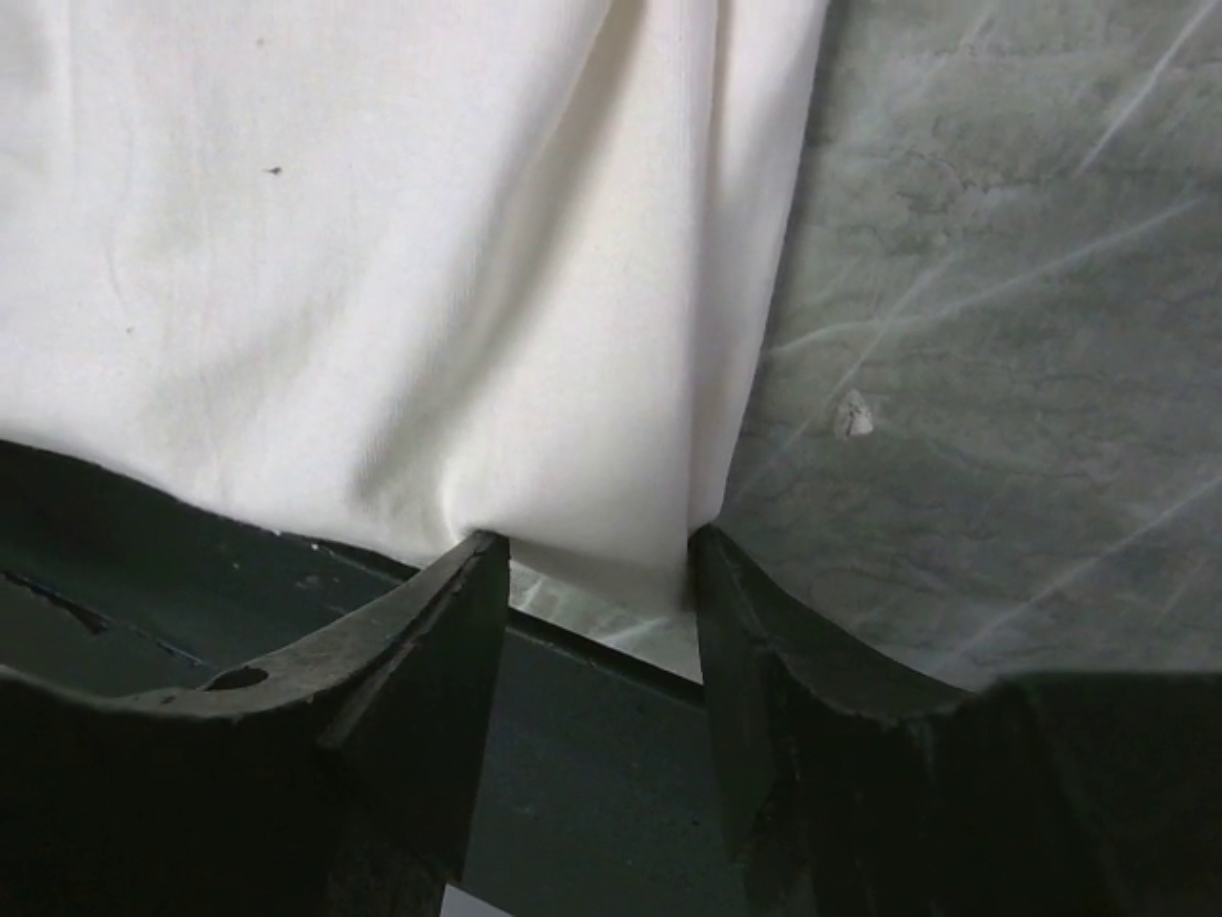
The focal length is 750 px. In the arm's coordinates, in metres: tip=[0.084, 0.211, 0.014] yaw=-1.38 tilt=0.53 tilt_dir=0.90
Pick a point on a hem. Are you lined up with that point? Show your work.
Hem: pixel (592, 516)
Going straight down, the gripper lands at: (599, 547)
Offset right in the image ~ 0.001 m
Offset up in the image ~ 0.009 m
Image right, in the arm's axes = (cos(yaw), sin(yaw)) = (cos(-1.38), sin(-1.38)) = (0.190, -0.982)
Image up, in the arm's axes = (-sin(yaw), cos(yaw)) = (0.982, 0.190)
Move = offset right * image right + offset up * image up = 0.001 * (0.190, -0.982) + 0.009 * (0.982, 0.190) = (0.009, 0.001) m
Target = tip + move = (0.084, 0.211) + (0.009, 0.001) = (0.093, 0.212) m
Length of the move = sqrt(0.009**2 + 0.001**2) = 0.009 m
Lined up (within 0.02 m)? 0.009 < 0.02, so yes
